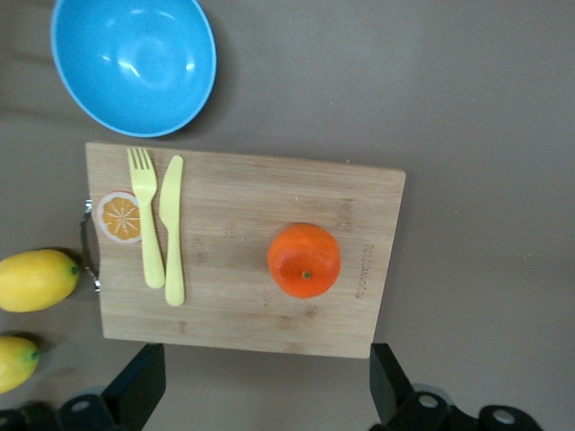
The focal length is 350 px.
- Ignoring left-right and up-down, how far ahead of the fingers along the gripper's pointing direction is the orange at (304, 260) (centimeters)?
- Something like 16.9 centimeters.
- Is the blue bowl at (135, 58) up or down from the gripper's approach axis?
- For pointing at the blue bowl at (135, 58), the required vertical shift in the gripper's own frame is up.
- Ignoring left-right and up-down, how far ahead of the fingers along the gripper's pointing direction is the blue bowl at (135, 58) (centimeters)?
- Something like 18.3 centimeters.
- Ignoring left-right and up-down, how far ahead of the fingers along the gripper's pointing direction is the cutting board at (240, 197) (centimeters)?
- Something like 21.4 centimeters.
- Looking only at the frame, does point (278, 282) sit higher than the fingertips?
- Yep.
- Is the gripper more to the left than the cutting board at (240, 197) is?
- Nope
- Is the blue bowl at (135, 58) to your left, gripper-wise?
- Yep
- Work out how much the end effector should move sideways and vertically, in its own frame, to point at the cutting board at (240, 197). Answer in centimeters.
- Go 4.4 centimeters to the left and 6.7 centimeters up.
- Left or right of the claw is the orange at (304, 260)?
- Should be right.
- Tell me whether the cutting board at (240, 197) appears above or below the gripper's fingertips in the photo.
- The cutting board at (240, 197) appears above the gripper's fingertips in the photo.
